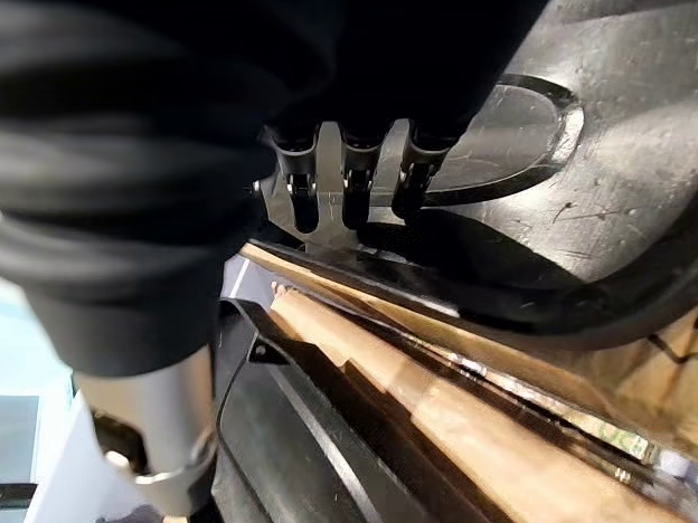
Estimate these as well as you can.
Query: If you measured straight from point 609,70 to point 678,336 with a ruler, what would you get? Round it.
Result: 11 cm
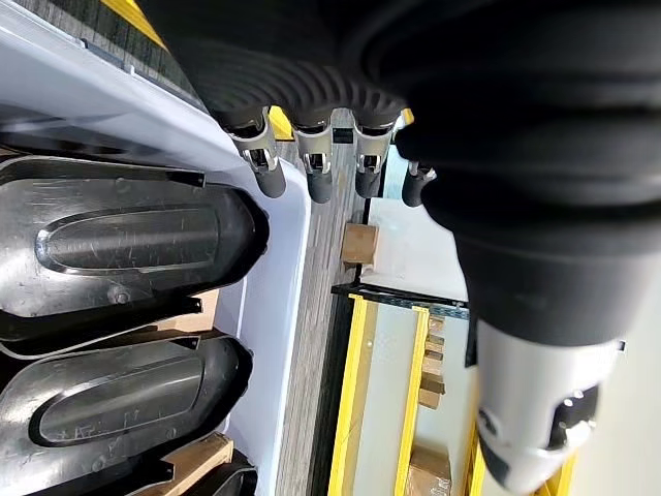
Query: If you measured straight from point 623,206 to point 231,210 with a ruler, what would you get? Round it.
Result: 40 cm
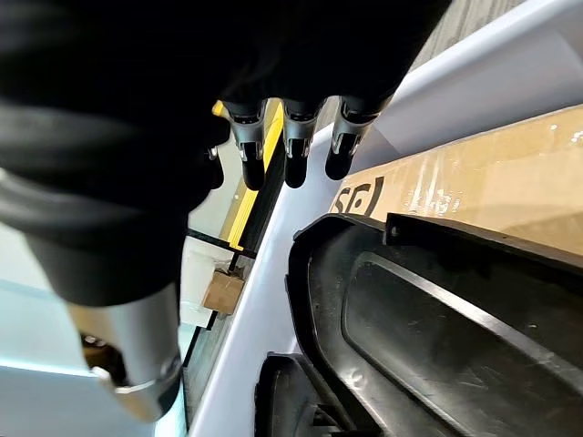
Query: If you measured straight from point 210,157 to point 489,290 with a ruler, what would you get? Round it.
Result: 15 cm
